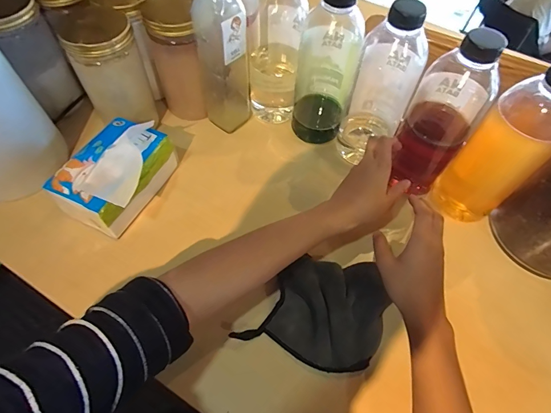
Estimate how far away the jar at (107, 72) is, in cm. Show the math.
Edges: (82, 7), (139, 122)
True size ≈ 18.8 cm
Size in pixels = sqrt((139 - 82)^2 + (122 - 7)^2) = 128 px
Focal length ≈ 350 px
Distance from the camera = focal length * true size / size in pixels = 350 * 18.8 / 128 = 51.4 cm
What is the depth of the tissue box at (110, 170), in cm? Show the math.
Edges: (73, 217), (163, 133)
True size ≈ 16.6 cm
Size in pixels = sqrt((163 - 73)^2 + (217 - 133)^2) = 123 px
Distance from the camera = focal length * true size / size in pixels = 350 * 16.6 / 123 = 47.2 cm
